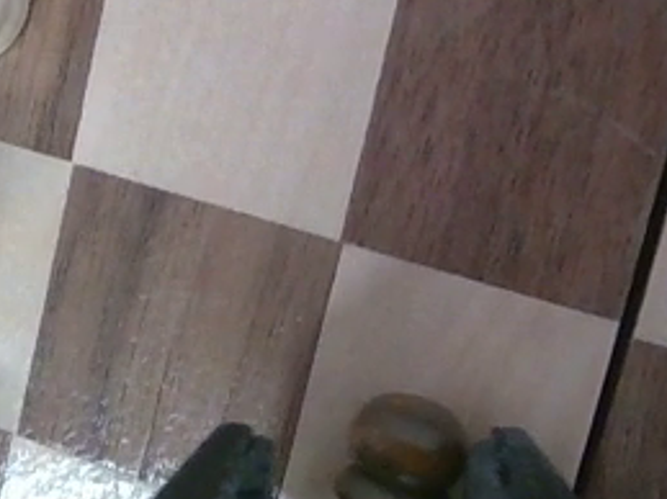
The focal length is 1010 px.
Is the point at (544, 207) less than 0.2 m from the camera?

yes

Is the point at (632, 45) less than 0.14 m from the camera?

yes

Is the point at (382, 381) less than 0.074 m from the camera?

no

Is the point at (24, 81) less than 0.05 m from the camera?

no

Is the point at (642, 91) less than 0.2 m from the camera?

yes

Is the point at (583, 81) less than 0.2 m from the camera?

yes

